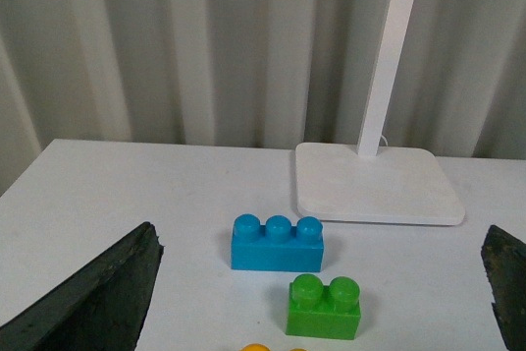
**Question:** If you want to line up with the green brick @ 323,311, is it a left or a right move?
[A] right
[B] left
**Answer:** A

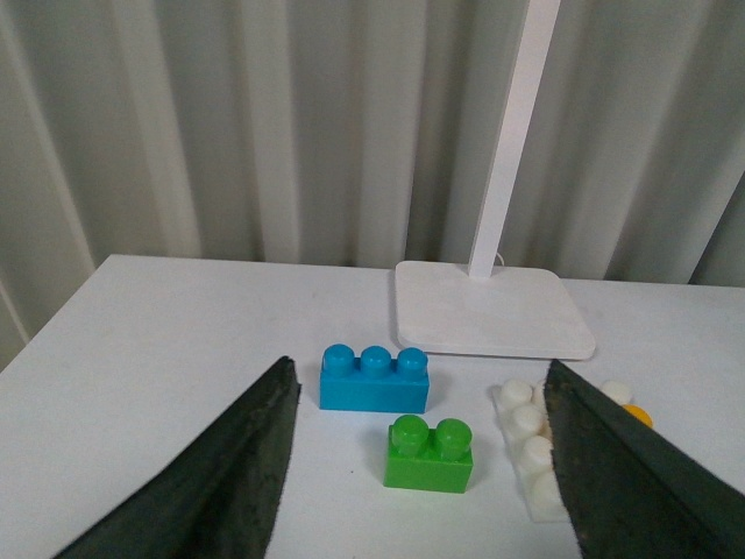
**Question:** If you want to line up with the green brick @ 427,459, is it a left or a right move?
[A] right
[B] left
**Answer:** A

